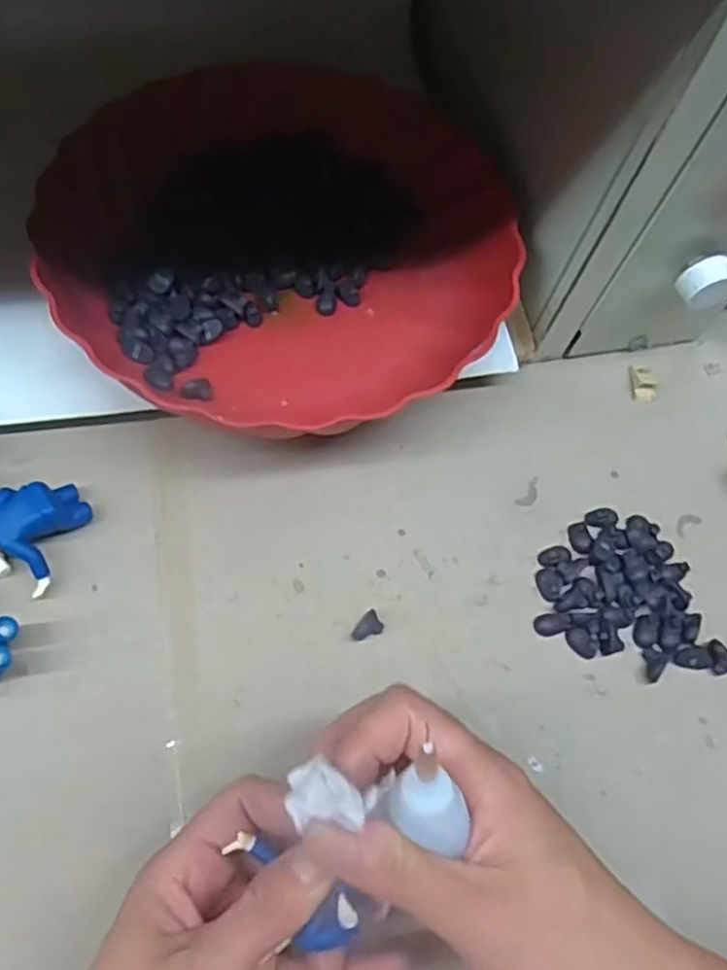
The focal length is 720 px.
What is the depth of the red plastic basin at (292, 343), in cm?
40.0
